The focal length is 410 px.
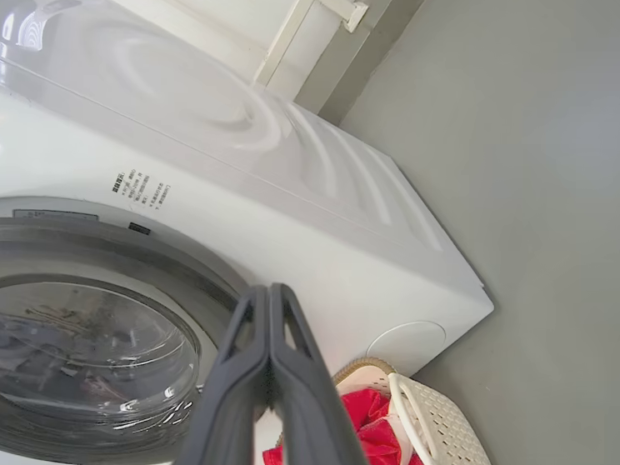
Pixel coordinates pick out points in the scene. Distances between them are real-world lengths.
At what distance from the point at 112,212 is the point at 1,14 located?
0.270 m

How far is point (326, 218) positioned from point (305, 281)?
77 mm

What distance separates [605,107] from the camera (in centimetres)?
59.7

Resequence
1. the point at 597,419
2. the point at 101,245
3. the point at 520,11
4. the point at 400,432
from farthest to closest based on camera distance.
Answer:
the point at 520,11 → the point at 400,432 → the point at 597,419 → the point at 101,245

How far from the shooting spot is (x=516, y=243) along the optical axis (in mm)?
627

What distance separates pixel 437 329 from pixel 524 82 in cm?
44.8

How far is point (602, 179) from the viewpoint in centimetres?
56.1

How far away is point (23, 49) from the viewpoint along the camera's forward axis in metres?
0.386

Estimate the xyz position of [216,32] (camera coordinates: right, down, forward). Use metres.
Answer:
(-0.290, -0.613, 1.264)

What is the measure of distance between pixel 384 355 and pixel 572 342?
0.220 metres

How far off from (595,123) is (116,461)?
32.71 inches

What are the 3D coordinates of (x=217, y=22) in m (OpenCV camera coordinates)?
(-0.282, -0.636, 1.251)

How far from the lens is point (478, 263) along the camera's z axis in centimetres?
66.4

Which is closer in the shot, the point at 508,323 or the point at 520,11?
the point at 508,323

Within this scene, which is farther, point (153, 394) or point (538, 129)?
point (538, 129)

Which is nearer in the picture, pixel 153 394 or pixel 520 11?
pixel 153 394

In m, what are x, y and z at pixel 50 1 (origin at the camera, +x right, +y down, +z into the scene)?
(-0.358, -0.322, 0.538)

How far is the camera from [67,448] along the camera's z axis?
1.820ft

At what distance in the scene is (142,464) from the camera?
57.7 cm

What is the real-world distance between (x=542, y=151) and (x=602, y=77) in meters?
0.115

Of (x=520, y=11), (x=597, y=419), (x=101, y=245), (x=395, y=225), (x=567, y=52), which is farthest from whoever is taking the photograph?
(x=520, y=11)

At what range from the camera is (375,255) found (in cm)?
48.4

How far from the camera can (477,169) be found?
749 millimetres
